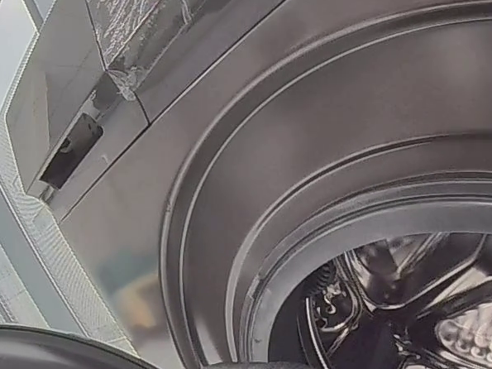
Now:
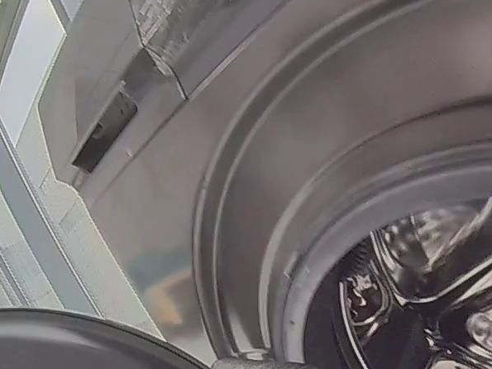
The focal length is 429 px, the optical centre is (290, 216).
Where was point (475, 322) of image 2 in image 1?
[443, 327]
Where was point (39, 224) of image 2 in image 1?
[12, 224]
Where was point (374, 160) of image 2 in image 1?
[332, 191]
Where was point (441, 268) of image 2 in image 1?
[409, 275]
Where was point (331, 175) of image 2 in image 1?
[292, 203]
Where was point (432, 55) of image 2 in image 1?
[387, 92]
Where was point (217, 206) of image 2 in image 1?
[182, 227]
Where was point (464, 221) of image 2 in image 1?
[431, 230]
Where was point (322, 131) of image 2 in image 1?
[281, 160]
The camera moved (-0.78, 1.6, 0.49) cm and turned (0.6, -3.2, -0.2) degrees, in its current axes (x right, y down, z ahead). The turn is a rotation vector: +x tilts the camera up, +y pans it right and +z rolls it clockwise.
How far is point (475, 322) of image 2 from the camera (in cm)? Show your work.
Match in image 1: (443, 327)
Lens distortion: too large to triangulate
Depth by eye ≈ 53.6 cm
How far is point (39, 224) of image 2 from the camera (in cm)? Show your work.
Match in image 1: (12, 224)
Lens distortion: too large to triangulate
Depth by eye ≈ 238.5 cm
